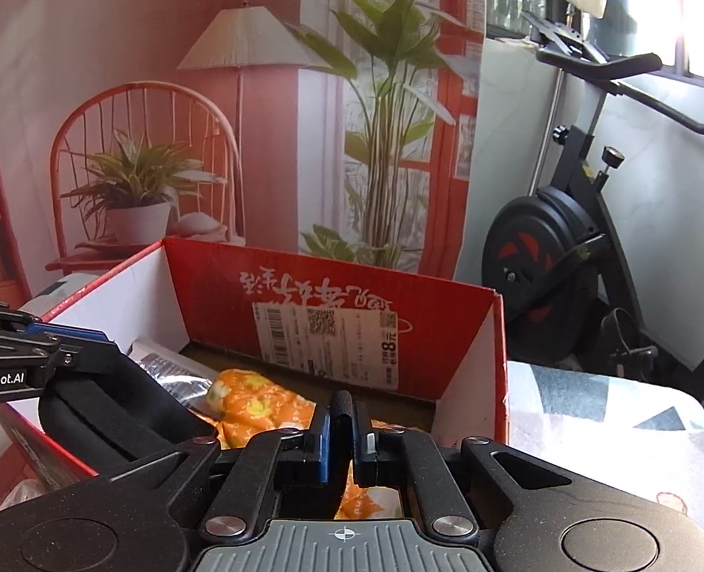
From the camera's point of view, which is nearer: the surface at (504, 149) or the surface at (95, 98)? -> That's the surface at (95, 98).
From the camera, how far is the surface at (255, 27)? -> Depth: 0.586 metres.
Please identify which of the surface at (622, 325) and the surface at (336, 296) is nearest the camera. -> The surface at (336, 296) is closest.
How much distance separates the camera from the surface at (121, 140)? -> Maybe 0.618 metres.
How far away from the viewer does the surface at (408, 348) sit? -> Depth: 0.310 metres.
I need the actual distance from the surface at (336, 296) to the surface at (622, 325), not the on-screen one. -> I'd say 0.540 metres.
